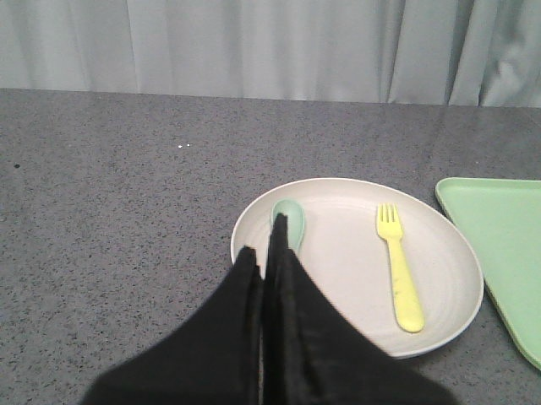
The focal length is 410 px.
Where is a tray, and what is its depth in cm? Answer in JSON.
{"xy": [494, 211], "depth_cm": 47.8}
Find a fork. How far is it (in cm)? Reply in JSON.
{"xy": [408, 311], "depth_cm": 34.6}
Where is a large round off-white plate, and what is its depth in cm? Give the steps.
Location: (342, 255)
Edge pixels: (265, 193), (472, 318)
Size in pixels = √((472 - 265)² + (318 - 193)²) = 242 px
Real size ≈ 22.1 cm
Depth = focal length × real size / size in pixels = 410 × 22.1 / 242 = 37.4 cm
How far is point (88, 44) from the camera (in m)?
0.68
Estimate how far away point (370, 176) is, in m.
0.54
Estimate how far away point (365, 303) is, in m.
0.36
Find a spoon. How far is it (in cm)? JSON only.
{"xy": [288, 207], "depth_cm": 43.9}
